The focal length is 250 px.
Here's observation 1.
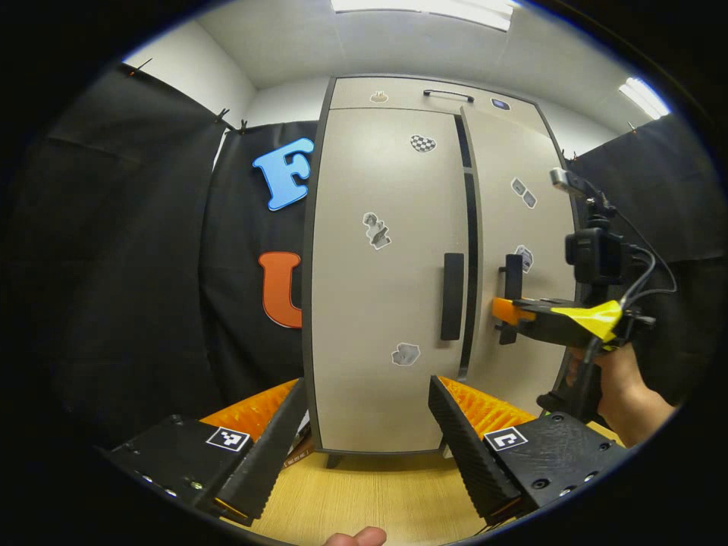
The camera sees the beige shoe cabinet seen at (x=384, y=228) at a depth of 35.1 cm.
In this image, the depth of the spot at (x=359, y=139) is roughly 35.3 cm.
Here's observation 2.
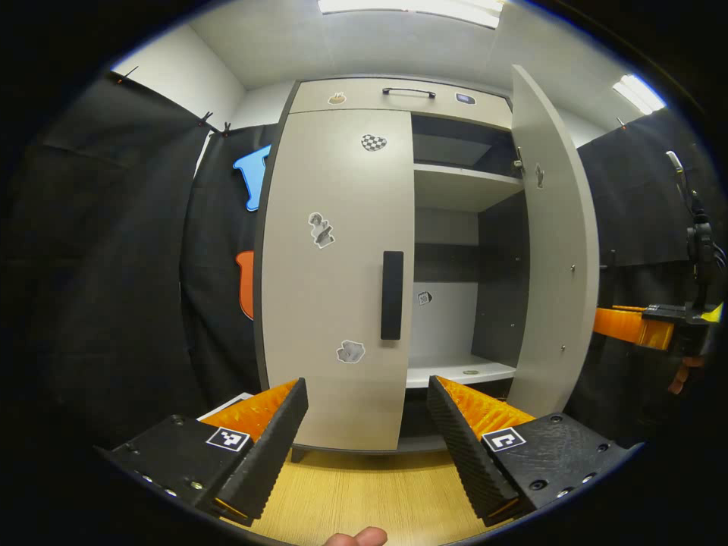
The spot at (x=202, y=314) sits 70.4 cm from the camera.
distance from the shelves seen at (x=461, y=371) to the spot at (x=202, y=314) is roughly 81.8 cm
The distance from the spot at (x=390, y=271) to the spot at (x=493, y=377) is 32.7 cm.
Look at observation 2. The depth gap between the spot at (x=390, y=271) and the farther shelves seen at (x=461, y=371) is 11.7 cm.
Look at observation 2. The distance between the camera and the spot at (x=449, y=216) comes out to 62.6 cm.
